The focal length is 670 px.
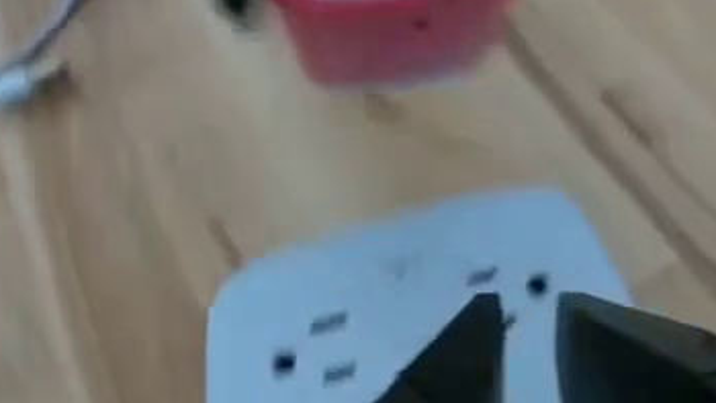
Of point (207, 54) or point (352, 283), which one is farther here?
point (207, 54)

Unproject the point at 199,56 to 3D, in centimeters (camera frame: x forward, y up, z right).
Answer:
(27.1, 5.6, -6.0)

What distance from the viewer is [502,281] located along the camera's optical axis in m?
0.20

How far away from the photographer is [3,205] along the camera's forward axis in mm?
251

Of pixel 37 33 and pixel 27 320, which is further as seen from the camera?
pixel 37 33

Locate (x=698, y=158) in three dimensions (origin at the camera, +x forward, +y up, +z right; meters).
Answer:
(0.205, 0.014, 0.112)

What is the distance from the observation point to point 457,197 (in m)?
0.22

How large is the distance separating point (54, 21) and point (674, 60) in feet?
0.81

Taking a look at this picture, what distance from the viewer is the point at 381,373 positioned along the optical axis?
19.2 cm

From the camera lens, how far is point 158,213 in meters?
0.24

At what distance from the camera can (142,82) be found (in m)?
0.27

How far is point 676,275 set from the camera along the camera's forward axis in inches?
7.40

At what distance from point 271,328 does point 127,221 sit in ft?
0.22

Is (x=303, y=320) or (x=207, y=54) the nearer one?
(x=303, y=320)

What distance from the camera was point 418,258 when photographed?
0.679ft

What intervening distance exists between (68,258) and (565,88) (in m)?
0.18

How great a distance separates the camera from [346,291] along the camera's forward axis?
0.676 ft

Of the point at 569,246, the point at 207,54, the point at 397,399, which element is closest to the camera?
the point at 397,399

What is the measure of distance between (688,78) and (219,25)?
18.2cm

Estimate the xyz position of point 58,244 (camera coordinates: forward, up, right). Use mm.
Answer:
(239, -14, -98)

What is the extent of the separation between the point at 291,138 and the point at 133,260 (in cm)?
6.6

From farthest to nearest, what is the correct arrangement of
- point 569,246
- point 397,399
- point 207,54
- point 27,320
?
point 207,54, point 27,320, point 569,246, point 397,399

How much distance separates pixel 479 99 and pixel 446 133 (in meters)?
0.02
